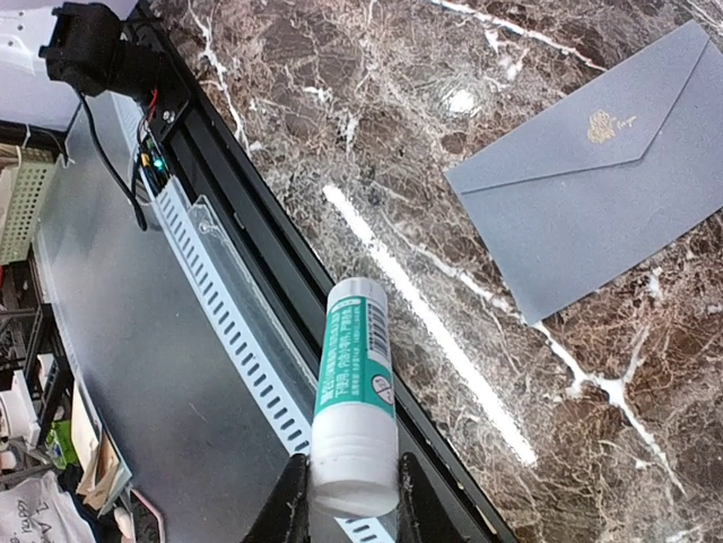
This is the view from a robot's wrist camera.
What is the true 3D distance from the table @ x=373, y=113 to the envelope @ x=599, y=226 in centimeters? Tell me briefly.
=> Roughly 17.1 centimetres in a straight line.
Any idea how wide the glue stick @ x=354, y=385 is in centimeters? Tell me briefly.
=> Something like 2.2 centimetres.
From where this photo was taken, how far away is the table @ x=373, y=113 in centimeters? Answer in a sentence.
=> I'd say 26.3 centimetres.
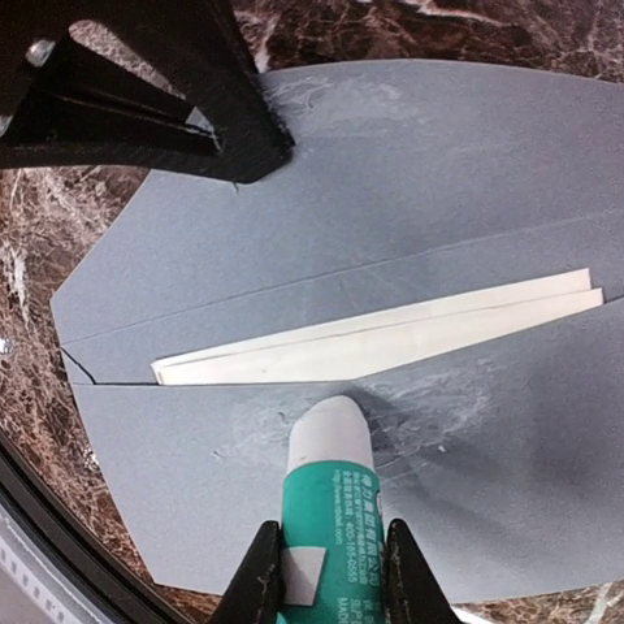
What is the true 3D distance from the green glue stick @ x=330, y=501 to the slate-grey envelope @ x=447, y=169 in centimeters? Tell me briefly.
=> Roughly 7.9 centimetres in a straight line.
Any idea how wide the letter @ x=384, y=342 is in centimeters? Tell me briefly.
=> Something like 1.5 centimetres.
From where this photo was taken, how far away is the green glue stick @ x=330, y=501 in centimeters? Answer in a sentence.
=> I'd say 8.6 centimetres.
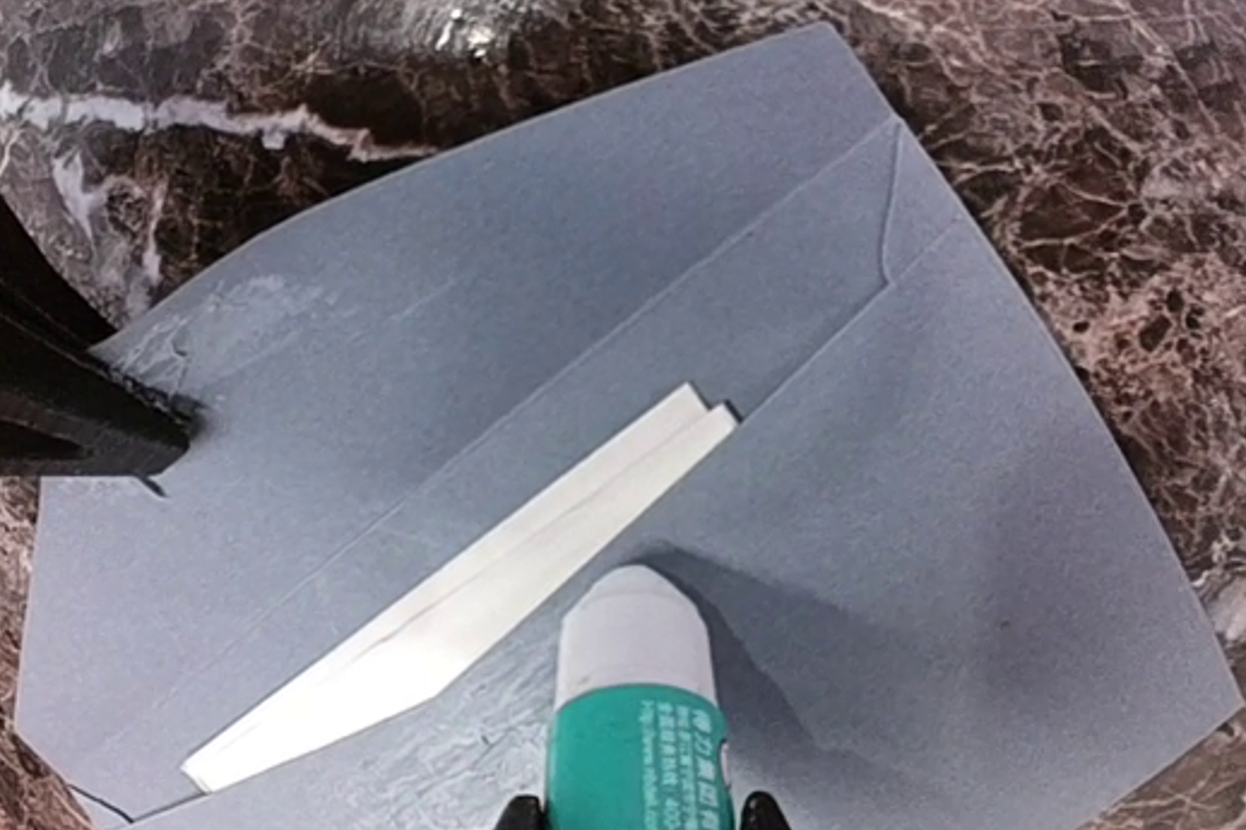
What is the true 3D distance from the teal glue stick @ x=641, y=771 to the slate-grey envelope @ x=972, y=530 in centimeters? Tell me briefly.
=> Roughly 5.7 centimetres in a straight line.
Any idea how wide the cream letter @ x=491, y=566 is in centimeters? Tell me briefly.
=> Something like 1.4 centimetres.
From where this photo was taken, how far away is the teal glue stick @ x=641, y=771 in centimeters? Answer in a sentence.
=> I'd say 8.4 centimetres.
